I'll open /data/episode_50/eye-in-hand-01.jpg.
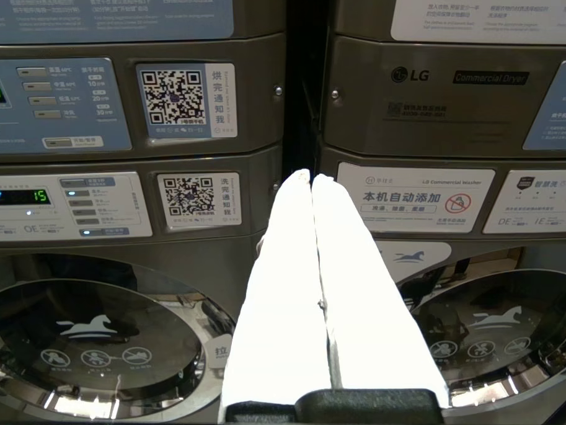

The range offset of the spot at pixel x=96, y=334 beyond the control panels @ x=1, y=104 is 29.9 cm.
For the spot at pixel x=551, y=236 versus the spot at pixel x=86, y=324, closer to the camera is the spot at pixel x=551, y=236.
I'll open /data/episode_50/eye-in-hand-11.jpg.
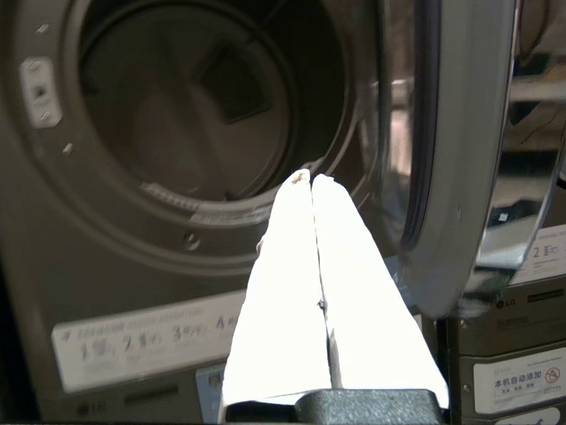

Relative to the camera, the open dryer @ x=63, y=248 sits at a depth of 52.6 cm.
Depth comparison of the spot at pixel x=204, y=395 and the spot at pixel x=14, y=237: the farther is the spot at pixel x=204, y=395.
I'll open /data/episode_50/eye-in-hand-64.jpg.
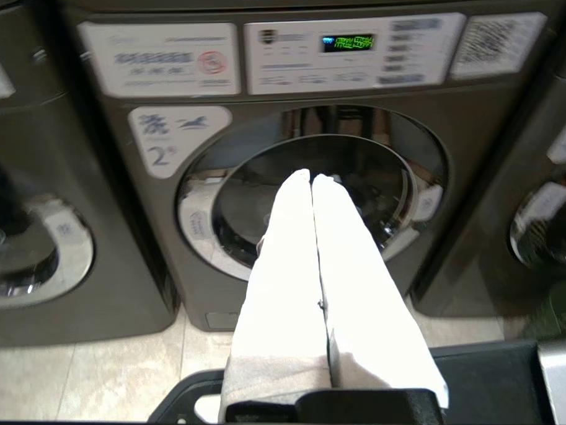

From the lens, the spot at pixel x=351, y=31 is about 51.9 cm away.
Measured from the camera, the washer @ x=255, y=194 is 77.0 cm away.
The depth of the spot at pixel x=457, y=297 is 116.3 cm.
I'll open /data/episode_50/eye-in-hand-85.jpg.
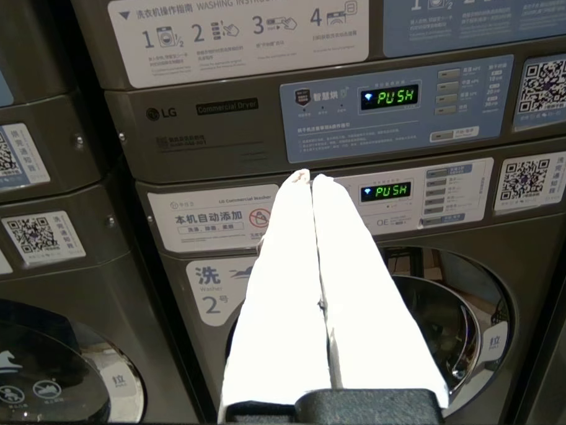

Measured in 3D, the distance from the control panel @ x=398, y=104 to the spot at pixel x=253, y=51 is 18.7 cm.
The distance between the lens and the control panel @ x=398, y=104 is 50.4 cm.
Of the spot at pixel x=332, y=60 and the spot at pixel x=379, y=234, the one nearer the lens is the spot at pixel x=332, y=60.
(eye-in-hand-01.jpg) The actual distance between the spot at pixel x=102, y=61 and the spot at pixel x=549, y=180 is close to 53.4 cm.
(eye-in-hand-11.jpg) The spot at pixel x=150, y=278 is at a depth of 56.0 cm.
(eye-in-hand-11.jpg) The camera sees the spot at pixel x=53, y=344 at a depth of 53.7 cm.
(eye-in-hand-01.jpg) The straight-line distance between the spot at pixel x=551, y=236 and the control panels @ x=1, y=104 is 70.2 cm.
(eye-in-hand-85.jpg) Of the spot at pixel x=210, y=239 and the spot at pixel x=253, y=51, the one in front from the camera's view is the spot at pixel x=253, y=51.
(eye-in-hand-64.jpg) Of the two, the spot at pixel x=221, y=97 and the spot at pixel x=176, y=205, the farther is the spot at pixel x=176, y=205.
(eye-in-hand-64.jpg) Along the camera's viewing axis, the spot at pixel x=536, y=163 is 75.3 cm out.
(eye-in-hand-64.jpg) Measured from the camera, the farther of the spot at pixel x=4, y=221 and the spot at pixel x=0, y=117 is the spot at pixel x=4, y=221.
